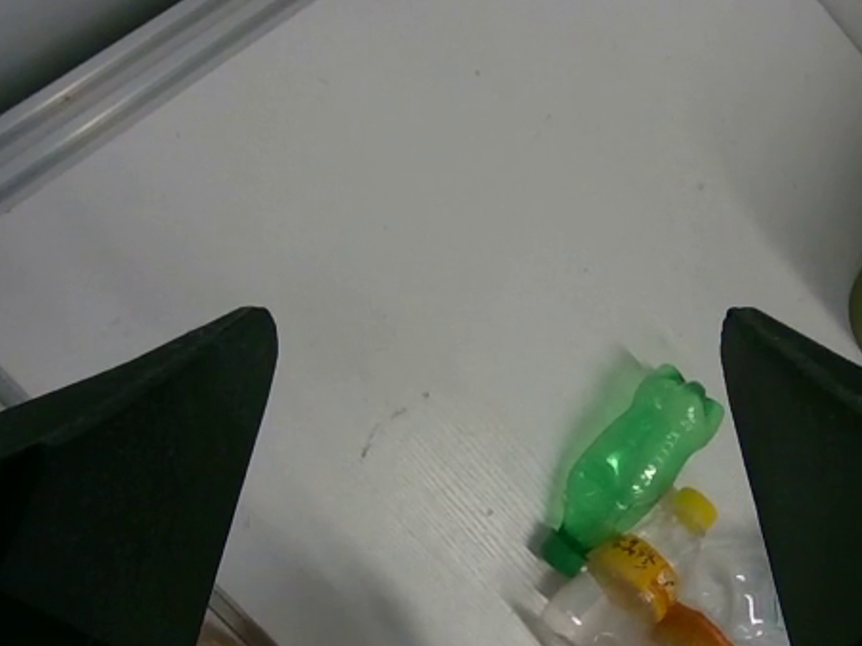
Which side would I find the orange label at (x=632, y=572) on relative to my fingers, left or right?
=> Right, no doubt.
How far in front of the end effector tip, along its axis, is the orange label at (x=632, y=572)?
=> That'd be 2.3 in.
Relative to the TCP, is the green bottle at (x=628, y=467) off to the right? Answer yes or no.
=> Yes
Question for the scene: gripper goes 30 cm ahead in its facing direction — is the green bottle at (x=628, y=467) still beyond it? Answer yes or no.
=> No
